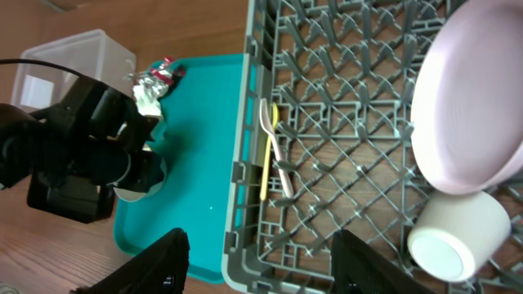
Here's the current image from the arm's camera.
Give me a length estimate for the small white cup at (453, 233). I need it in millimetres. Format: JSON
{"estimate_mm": 103}
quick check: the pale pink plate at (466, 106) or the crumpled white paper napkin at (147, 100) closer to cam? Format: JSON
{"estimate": "pale pink plate"}
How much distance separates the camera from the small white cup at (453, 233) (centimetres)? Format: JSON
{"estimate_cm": 24.1}
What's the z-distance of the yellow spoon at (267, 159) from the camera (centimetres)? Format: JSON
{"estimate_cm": 42.2}
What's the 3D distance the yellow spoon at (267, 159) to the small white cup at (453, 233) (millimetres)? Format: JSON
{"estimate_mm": 252}
